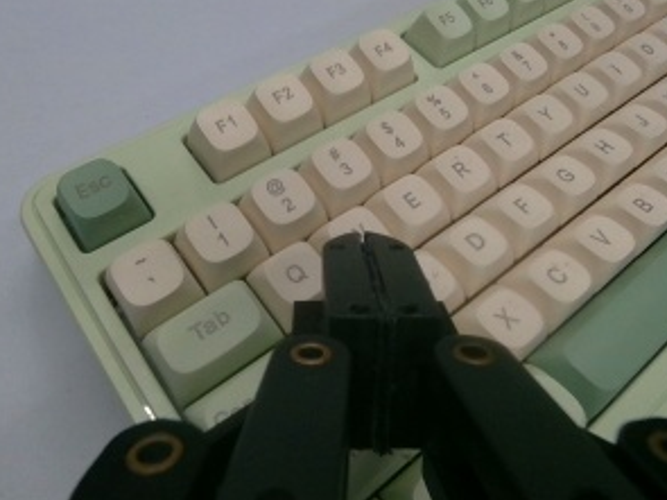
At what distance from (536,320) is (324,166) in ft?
0.21

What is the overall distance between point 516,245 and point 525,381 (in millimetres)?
70

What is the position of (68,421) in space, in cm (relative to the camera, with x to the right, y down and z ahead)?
(-6.9, 4.5, 12.3)

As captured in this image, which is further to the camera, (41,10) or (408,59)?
(41,10)

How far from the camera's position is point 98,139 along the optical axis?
0.577 feet

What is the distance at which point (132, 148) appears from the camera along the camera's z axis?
13.4cm

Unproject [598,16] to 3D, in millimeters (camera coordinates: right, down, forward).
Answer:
(93, -82, 176)

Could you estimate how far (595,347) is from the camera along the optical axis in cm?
11.5

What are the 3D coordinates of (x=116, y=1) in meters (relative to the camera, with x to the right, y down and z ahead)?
(-0.101, -0.116, 0.221)

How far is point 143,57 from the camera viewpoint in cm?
20.1

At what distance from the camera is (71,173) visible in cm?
11.6

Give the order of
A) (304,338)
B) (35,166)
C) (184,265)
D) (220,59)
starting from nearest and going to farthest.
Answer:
1. (304,338)
2. (184,265)
3. (35,166)
4. (220,59)

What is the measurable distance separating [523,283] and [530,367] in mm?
20

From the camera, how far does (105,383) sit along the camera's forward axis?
0.425 ft

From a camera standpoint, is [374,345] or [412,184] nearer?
[374,345]

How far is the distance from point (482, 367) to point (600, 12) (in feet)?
0.55

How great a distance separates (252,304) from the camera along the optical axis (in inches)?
4.34

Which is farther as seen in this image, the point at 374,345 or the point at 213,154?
the point at 213,154

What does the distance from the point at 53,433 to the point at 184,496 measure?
0.09 meters

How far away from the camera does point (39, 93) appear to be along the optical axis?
18.6 cm

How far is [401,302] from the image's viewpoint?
3.13 inches

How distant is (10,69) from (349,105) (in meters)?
0.15

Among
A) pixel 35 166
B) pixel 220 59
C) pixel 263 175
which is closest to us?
pixel 263 175
